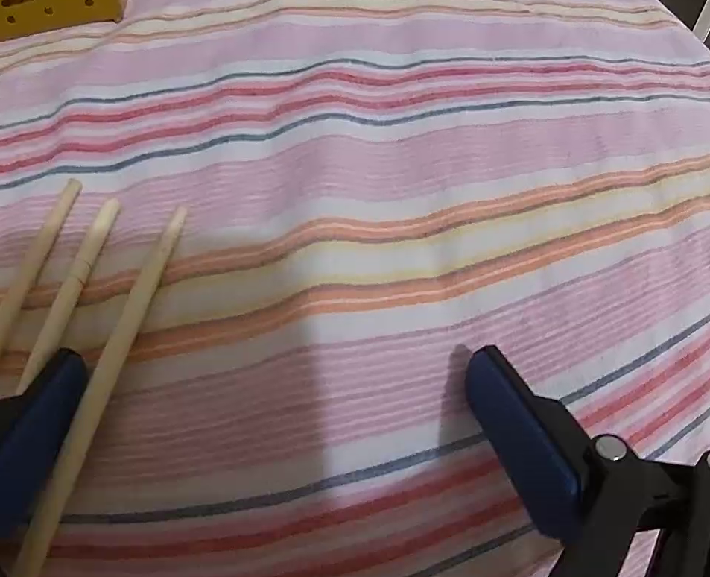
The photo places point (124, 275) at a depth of 0.113 metres.
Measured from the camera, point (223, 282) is 0.117 metres away.
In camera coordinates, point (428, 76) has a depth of 0.170 metres.
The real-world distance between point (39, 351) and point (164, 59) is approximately 0.125 metres.
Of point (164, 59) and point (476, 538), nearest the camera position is point (476, 538).
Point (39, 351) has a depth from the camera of 0.097 metres.
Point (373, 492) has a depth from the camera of 0.099 metres.
